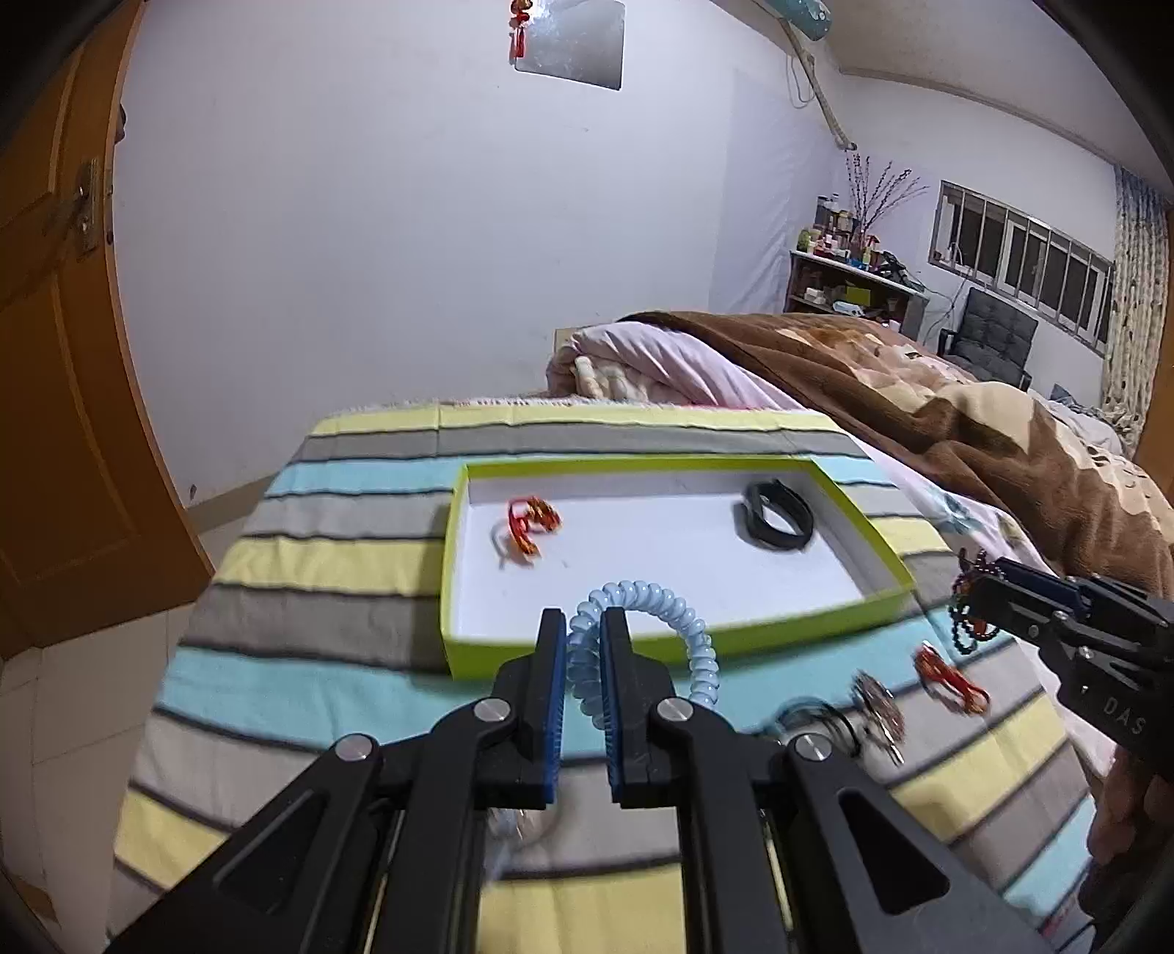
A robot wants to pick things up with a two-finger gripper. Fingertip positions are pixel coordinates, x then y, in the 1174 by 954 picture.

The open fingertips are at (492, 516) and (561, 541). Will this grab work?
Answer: Yes

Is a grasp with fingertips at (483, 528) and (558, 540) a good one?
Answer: Yes

